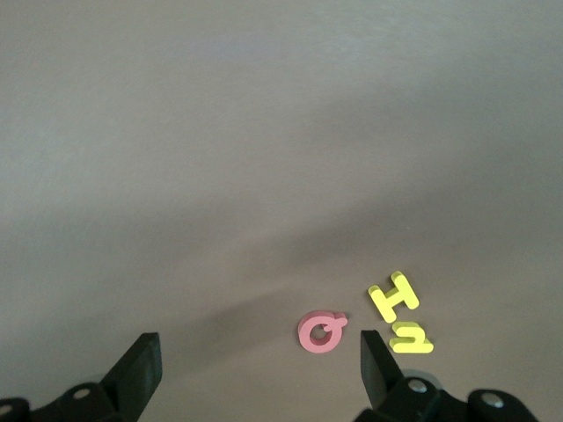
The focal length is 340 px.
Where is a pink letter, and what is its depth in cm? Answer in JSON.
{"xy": [331, 321], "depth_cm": 25.3}
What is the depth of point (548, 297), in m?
0.278
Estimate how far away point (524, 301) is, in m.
0.276
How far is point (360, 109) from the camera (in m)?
0.226
